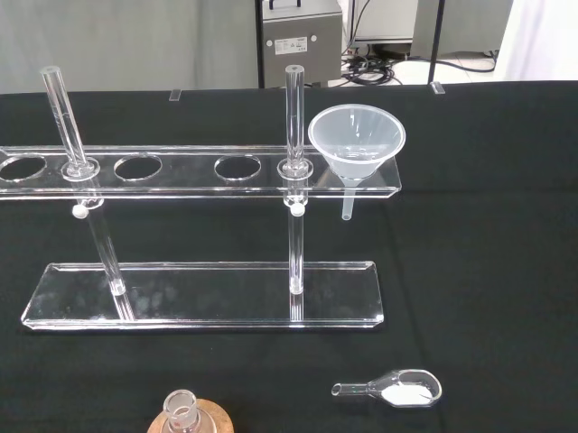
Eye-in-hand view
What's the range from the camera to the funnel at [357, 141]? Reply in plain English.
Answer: Relative to the camera, the funnel at [357, 141] sits at a depth of 21.7 inches.
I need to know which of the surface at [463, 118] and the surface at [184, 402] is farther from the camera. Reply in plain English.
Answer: From the camera's viewpoint, the farther of the surface at [463, 118] and the surface at [184, 402] is the surface at [463, 118].
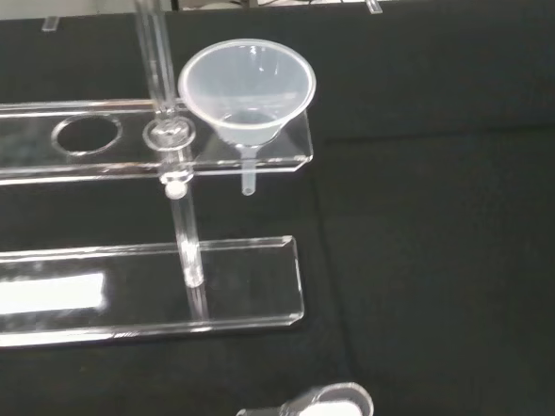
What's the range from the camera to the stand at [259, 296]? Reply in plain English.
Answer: Relative to the camera, the stand at [259, 296] sits at a depth of 21.0 inches.
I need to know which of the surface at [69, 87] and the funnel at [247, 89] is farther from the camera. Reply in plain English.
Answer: From the camera's viewpoint, the farther of the surface at [69, 87] and the funnel at [247, 89] is the surface at [69, 87].
